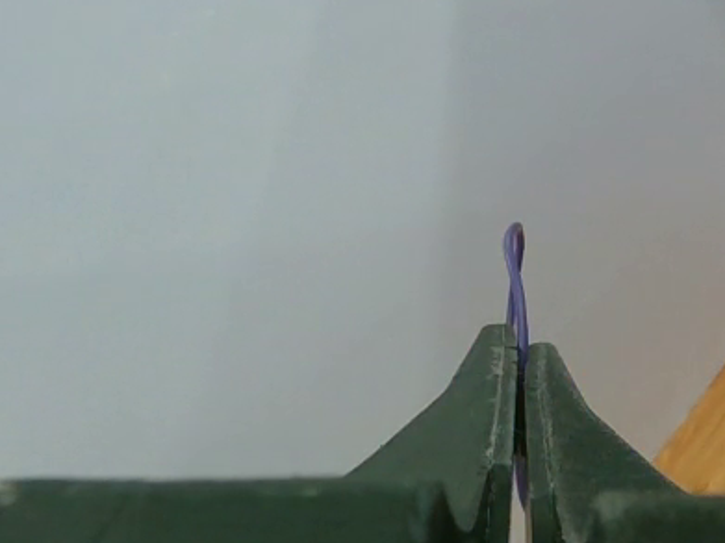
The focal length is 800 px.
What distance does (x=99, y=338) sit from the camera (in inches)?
27.44

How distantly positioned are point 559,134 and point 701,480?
0.43 m

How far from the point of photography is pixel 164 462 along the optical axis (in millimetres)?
729

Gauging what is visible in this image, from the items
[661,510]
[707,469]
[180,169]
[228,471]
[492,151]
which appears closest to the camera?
[661,510]

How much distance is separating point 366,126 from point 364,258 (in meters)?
0.12

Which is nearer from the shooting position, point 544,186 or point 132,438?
point 132,438

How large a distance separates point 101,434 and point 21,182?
20.9cm

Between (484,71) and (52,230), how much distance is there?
413mm

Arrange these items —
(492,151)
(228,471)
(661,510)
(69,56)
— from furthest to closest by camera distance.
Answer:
1. (492,151)
2. (228,471)
3. (69,56)
4. (661,510)

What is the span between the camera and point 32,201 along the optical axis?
0.67 metres

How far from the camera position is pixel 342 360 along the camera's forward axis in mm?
778

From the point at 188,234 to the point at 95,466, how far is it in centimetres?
20.2

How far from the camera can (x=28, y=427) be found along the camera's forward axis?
2.253ft

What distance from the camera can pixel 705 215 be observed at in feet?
3.08

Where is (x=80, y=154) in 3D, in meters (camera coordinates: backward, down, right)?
(-0.673, -0.091, -0.213)

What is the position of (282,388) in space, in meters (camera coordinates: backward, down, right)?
(-0.759, 0.106, -0.068)

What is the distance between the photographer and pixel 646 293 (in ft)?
3.00

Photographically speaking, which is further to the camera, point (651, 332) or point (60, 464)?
point (651, 332)

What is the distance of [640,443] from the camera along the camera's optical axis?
3.084ft

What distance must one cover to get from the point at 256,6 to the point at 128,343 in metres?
0.30

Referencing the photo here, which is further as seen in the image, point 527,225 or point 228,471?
point 527,225

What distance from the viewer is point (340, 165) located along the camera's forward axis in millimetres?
753

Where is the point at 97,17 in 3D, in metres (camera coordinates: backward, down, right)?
(-0.664, -0.197, -0.200)
